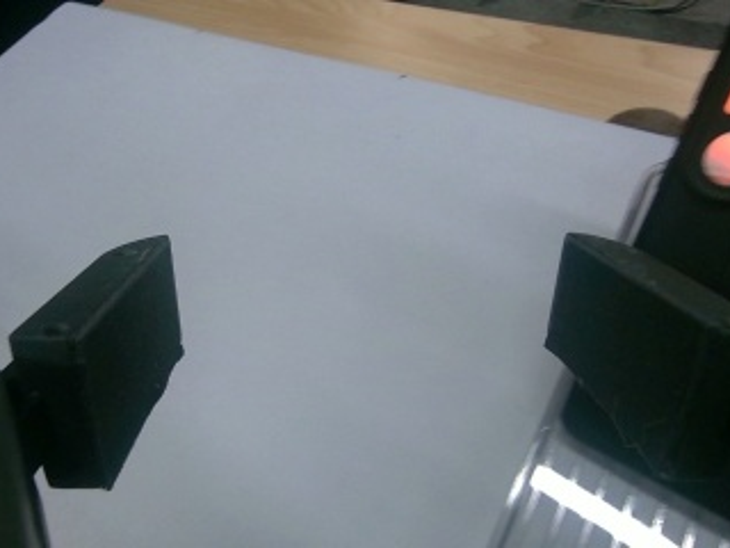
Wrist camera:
Could you figure out which of the spot at (183, 416) and the spot at (295, 35) is farther away?
The spot at (295, 35)
Which is closer: the spot at (400, 313), the spot at (46, 147)?
The spot at (400, 313)
How far back from the lens is the spot at (434, 156)?
30 cm
distance from camera to the spot at (327, 412)?
23 cm
I'd like the distance from the camera to the spot at (473, 307).
25 cm
